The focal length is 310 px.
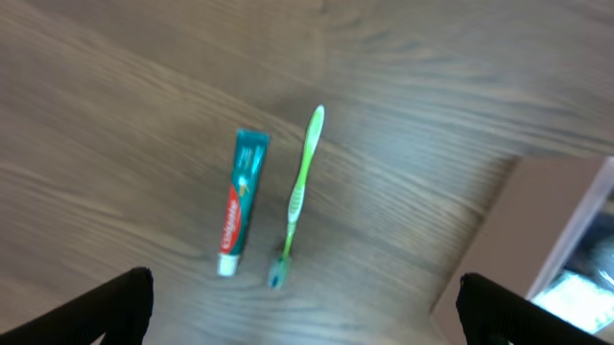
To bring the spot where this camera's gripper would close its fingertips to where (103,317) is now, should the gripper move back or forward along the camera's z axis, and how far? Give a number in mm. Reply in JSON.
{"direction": "back", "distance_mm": 23}

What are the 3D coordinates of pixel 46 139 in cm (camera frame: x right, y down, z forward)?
(-28.2, -3.6, 33.2)

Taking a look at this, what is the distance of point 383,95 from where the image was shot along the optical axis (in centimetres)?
30.8

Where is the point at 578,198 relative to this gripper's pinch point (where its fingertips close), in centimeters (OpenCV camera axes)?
(18.7, -1.6, 11.7)

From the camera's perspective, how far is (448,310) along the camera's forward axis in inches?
11.59

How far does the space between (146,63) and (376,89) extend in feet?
0.78

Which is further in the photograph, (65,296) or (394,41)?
(65,296)

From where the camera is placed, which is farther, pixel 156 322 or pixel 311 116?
pixel 156 322

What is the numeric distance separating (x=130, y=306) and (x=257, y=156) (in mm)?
230

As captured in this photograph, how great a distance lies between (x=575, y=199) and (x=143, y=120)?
0.38 m

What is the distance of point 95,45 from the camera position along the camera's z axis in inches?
12.67

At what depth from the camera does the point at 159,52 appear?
0.32m

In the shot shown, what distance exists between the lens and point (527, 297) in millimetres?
214

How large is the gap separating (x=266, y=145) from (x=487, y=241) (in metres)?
0.23

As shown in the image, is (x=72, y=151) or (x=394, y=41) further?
(x=72, y=151)

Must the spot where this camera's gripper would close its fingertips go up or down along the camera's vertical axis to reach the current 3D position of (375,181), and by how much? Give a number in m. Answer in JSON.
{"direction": "up", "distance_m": 0.025}

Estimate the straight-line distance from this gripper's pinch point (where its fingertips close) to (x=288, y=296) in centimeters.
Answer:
25.2

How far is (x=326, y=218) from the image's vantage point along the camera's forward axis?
31.9 cm

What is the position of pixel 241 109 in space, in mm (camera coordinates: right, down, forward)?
(-68, -65, 317)

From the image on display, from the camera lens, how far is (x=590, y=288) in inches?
10.93

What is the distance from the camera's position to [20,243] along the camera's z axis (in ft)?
1.12

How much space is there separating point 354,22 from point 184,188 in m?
0.24

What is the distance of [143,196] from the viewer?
1.080 ft

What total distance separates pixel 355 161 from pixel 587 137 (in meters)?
0.23

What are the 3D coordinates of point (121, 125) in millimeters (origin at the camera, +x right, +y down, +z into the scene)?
(-197, -51, 326)
